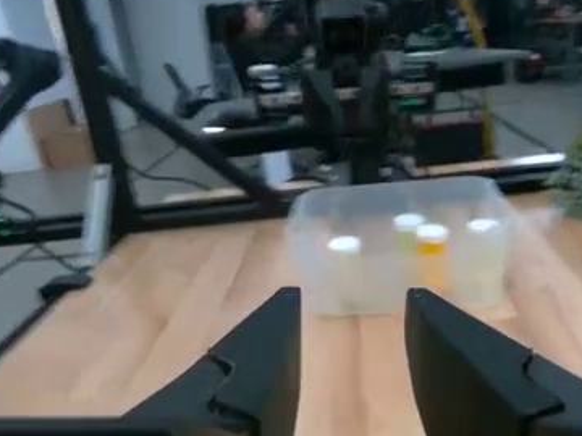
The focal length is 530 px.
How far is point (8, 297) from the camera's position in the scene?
0.62m

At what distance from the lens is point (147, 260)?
674 mm

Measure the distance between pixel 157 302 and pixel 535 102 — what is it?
4.65 m

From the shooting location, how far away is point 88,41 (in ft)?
2.26

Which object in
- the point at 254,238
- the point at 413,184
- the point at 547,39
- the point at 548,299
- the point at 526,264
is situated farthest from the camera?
the point at 547,39

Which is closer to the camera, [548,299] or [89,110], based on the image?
[548,299]

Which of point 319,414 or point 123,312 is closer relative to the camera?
point 319,414

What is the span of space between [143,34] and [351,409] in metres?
5.13

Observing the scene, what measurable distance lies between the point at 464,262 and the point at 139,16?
506.5cm

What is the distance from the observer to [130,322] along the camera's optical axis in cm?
52.4

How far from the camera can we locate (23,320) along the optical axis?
21.92 inches

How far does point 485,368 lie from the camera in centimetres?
6.9

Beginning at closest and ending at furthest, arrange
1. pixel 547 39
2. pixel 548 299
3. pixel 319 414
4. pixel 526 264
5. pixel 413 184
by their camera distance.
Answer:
pixel 319 414
pixel 548 299
pixel 526 264
pixel 413 184
pixel 547 39

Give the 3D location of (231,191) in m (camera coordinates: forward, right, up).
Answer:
(0.840, -0.093, 0.042)

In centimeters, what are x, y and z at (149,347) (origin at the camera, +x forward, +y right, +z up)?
(47.2, -12.6, -11.6)

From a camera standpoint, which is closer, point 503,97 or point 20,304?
point 20,304

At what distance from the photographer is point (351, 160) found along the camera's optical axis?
0.70 metres

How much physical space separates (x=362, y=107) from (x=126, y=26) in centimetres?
497.0

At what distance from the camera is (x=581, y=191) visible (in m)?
0.60

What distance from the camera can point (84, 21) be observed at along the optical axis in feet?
2.24

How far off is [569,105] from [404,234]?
4.35 meters

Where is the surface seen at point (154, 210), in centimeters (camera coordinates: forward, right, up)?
(81.0, -20.7, 1.1)

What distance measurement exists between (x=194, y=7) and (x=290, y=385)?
5181mm
